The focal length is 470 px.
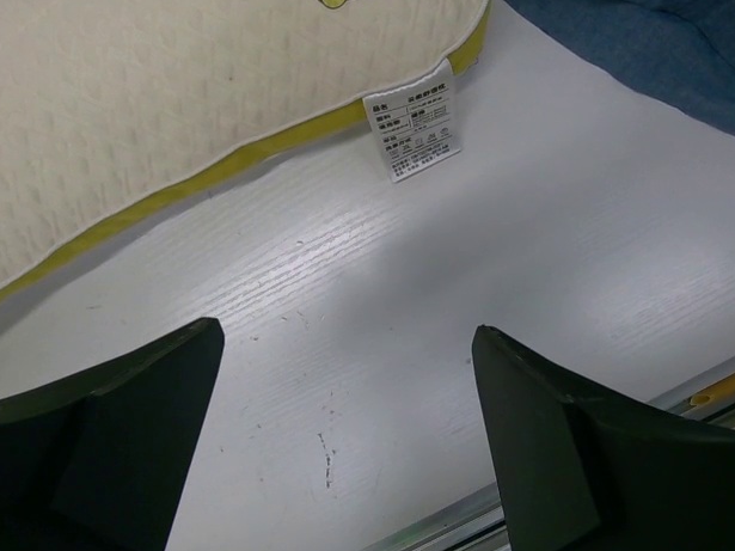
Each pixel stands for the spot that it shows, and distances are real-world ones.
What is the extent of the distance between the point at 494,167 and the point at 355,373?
16.7cm

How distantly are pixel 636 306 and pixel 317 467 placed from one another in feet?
0.804

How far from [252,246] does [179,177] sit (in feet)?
0.241

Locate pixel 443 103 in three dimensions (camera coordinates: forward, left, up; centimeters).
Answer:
(26.5, -4.3, 9.7)

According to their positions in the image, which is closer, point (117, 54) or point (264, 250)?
point (117, 54)

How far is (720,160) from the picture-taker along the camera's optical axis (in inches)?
12.06

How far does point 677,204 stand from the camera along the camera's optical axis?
1.014 ft

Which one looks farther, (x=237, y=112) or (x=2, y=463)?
(x=237, y=112)

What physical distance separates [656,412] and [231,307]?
0.283 metres

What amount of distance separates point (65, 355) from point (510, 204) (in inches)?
12.93

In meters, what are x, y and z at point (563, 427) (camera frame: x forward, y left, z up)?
(0.081, -0.034, -0.026)

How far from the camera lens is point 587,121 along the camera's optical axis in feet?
1.009

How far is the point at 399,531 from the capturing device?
330 millimetres

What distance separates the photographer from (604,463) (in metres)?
0.068

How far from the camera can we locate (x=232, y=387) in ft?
1.073

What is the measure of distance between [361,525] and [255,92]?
291mm

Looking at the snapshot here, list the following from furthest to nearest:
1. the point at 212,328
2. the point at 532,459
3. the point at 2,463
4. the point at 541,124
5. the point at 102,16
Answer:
the point at 541,124 > the point at 102,16 > the point at 212,328 > the point at 532,459 > the point at 2,463

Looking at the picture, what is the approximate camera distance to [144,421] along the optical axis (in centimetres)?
9.9

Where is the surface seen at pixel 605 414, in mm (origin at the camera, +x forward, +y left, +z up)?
(76, -39, -23)

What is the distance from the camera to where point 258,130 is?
0.820 ft

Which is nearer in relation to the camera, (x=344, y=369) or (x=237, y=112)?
(x=237, y=112)

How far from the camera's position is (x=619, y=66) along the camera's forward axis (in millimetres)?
301

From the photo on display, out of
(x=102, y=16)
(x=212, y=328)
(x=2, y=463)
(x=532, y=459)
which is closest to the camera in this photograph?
(x=2, y=463)
